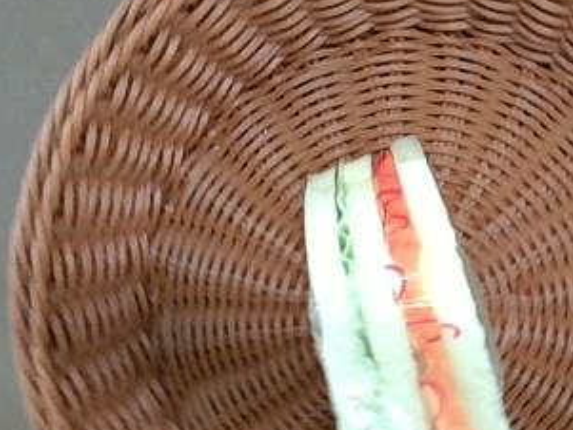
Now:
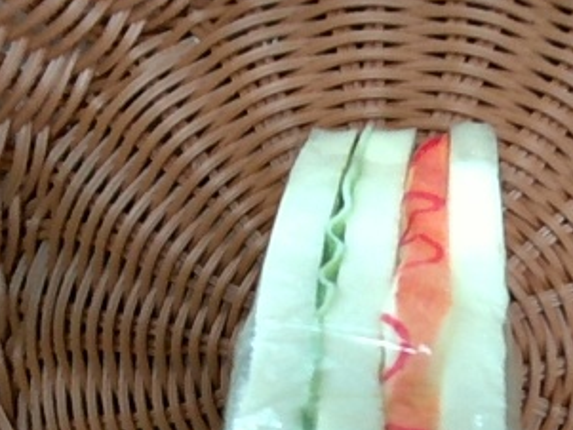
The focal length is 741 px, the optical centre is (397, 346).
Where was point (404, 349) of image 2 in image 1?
[402, 279]
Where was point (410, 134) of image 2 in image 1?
[367, 158]
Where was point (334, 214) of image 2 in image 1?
[338, 221]
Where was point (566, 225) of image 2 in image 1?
[485, 178]
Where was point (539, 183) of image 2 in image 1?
[461, 158]
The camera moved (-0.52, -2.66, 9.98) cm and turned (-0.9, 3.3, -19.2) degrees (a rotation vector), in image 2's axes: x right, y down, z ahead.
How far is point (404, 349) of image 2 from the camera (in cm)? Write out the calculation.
In image 1: (402, 279)
Lens distortion: small
Without the rotation = (402, 279) rotated by (0.9, -3.3, 19.2) degrees = (384, 266)
Parallax in y = 266 - 349 = -83 px
Pixels from centre = 266 - 346 = -80 px
Depth = (focal length * move down - pixels from centre * move ahead) / parallax = (741 * (-2.66) - (-80) * 9.98) / (-83) = (-1971.06 - (-798.4)) / (-83) = -1172.66 / (-83) = 14.1 cm
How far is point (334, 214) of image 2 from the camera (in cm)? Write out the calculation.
In image 1: (338, 221)
Lens distortion: small
Without the rotation = (338, 221) rotated by (0.9, -3.3, 19.2) degrees = (342, 189)
Parallax in y = 189 - 214 = -25 px
Pixels from centre = 189 - 346 = -157 px
Depth = (focal length * move down - pixels from centre * move ahead) / parallax = (741 * (-2.66) - (-157) * 9.98) / (-25) = (-1971.06 - (-1566.86)) / (-25) = -404.2 / (-25) = 16.2 cm
